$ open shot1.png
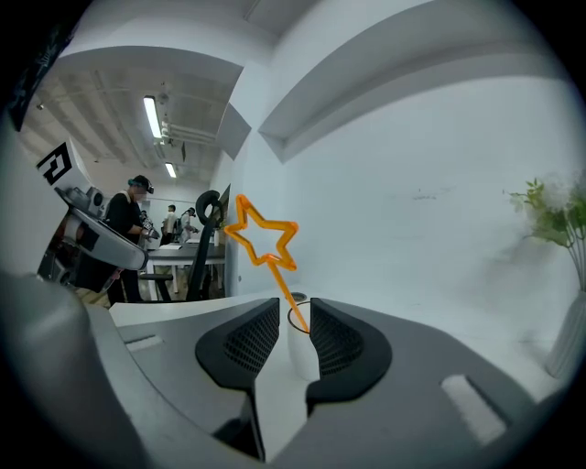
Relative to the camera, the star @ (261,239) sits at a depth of 0.63 m.
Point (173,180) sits 4.17 m from the camera.
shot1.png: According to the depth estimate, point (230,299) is 0.36 m from the camera.
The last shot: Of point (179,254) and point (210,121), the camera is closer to point (179,254).
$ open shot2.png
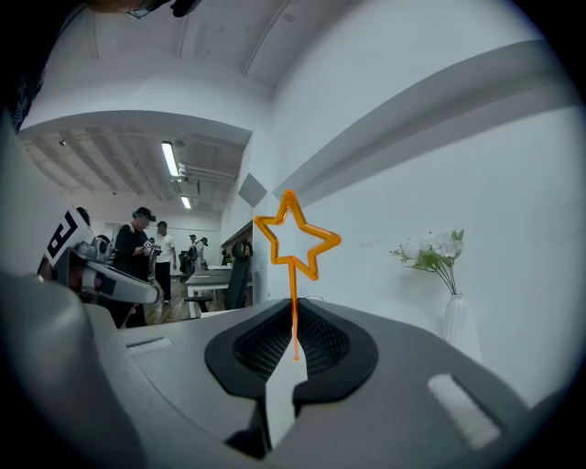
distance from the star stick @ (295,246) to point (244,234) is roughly 1.73 m
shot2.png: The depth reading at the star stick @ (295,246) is 0.99 m.
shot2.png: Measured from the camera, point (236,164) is 3.05 m away.
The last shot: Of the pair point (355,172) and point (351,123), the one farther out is point (355,172).
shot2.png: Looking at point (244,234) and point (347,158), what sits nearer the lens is point (347,158).
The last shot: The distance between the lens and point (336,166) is 0.70 m.
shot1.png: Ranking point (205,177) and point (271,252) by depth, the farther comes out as point (205,177).
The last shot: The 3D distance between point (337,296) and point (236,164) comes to 3.52 m.
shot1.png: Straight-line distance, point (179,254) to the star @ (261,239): 0.92 m.
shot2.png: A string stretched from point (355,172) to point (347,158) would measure 0.10 m.
